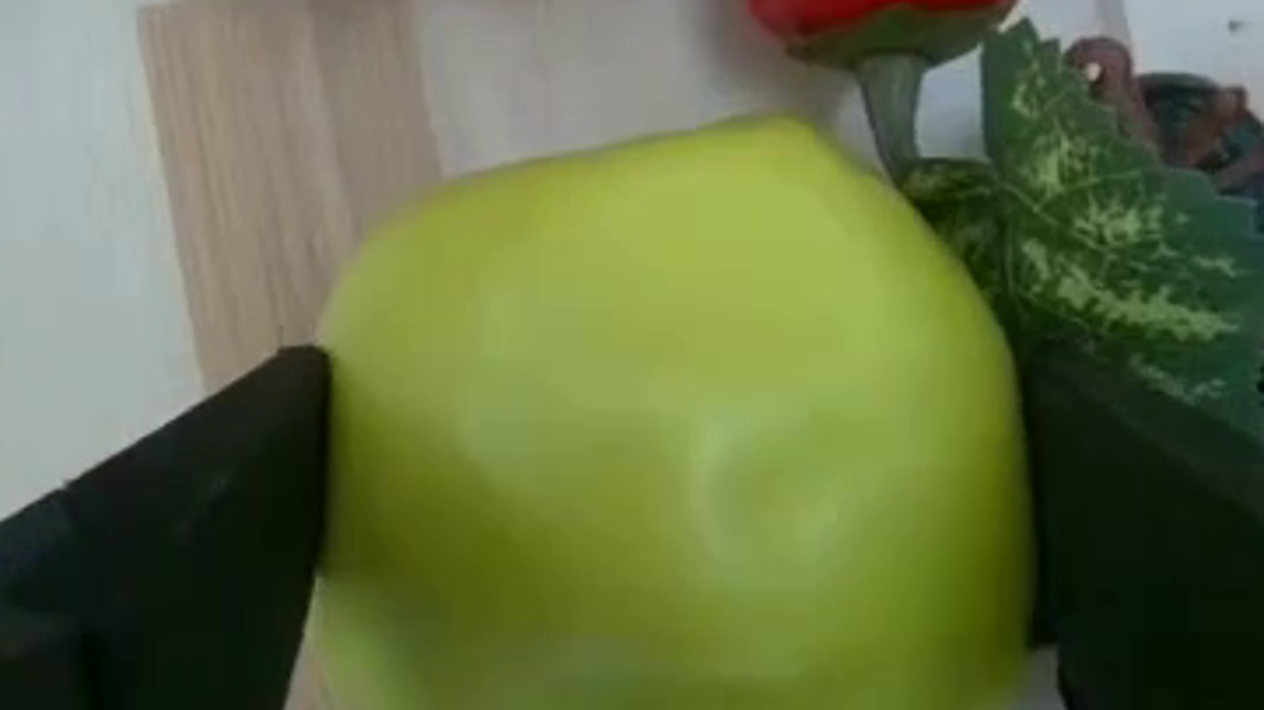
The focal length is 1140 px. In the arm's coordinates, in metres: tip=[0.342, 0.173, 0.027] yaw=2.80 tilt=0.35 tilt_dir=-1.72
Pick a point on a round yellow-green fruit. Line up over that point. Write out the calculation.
Round yellow-green fruit: pixel (677, 487)
Where the gripper would land: (647, 397)
Gap right in the image ≈ 0.002 m
Gap up in the image ≈ -0.002 m
Image right, in the arm's axes = (cos(yaw), sin(yaw)) = (cos(2.80), sin(2.80)) = (-0.942, 0.335)
Image up, in the arm's axes = (-sin(yaw), cos(yaw)) = (-0.335, -0.942)
Move = gap right × image right + gap up × image up = 0.002 × (-0.942, 0.335) + (-0.002) × (-0.335, -0.942) = (-0.001, 0.003) m
Goal = tip + move = (0.342, 0.173) + (-0.001, 0.003) = (0.341, 0.176) m
Length of the move = √((-0.001)² + 0.003²) = 0.003 m
Lined up before moving (within 0.02 m)? 0.003 < 0.02, so yes
